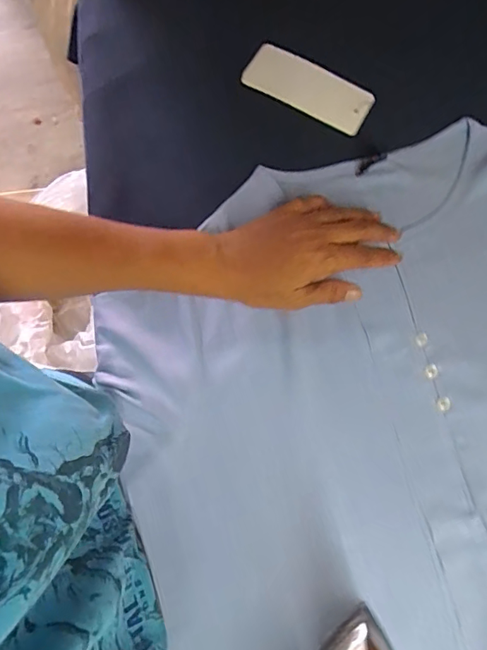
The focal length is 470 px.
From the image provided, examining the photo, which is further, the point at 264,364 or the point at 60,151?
the point at 60,151

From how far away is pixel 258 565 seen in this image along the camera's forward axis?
14.33 inches

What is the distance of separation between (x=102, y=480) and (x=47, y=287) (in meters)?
0.14

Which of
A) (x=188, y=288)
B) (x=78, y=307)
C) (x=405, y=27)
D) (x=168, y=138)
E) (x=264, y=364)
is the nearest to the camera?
(x=188, y=288)

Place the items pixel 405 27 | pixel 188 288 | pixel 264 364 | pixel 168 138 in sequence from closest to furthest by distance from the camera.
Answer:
pixel 188 288 < pixel 264 364 < pixel 168 138 < pixel 405 27

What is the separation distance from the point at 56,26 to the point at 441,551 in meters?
1.07

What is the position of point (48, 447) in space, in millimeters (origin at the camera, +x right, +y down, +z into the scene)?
(-91, 58, 220)

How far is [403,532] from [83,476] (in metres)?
0.25

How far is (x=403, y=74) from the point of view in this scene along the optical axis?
0.63 m

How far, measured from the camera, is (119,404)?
0.38m

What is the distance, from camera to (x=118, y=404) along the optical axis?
1.247 ft

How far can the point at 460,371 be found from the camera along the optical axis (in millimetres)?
382

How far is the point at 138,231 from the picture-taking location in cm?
33.1

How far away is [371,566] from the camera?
0.35 meters

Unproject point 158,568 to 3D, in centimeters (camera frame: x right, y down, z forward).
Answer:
(-6.6, 18.8, 36.1)

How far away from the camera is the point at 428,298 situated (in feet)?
1.30

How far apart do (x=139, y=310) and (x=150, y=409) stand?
8.5cm

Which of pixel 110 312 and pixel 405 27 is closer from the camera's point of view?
pixel 110 312

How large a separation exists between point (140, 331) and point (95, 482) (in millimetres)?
179

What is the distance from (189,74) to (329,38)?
0.22 metres

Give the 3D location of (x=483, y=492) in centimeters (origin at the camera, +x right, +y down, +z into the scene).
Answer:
(18.5, 12.9, 36.0)

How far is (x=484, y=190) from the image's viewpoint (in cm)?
41.8

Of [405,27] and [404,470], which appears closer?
[404,470]
